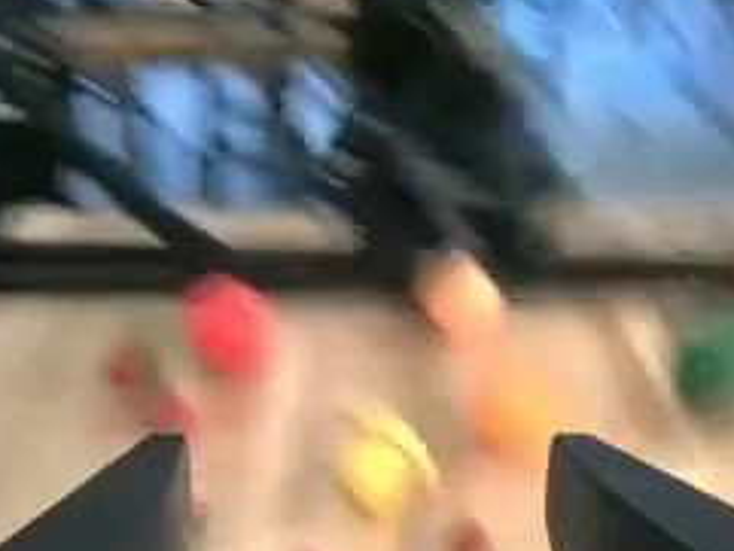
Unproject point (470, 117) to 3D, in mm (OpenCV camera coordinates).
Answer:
(61, -95, 603)

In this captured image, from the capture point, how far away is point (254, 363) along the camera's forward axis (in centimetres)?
69.2

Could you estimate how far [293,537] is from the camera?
53.2 centimetres

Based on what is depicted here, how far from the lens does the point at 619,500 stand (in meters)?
0.089

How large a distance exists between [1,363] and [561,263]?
443mm

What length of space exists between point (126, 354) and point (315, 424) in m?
0.153

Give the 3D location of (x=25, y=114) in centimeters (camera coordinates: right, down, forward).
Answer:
(-26.5, -12.5, 74.9)

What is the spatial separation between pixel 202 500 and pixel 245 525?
0.111 feet

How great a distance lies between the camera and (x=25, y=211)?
0.860 meters

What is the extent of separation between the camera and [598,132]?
11.253 feet

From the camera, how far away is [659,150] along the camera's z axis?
10.657 ft

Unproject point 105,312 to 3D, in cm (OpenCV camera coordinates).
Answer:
(-20.7, 2.9, 76.4)

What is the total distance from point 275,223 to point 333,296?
0.118m

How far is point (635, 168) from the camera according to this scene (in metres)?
3.076

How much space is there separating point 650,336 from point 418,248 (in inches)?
9.15

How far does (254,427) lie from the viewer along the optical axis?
0.625 m

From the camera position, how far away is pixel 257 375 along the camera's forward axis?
2.242 ft
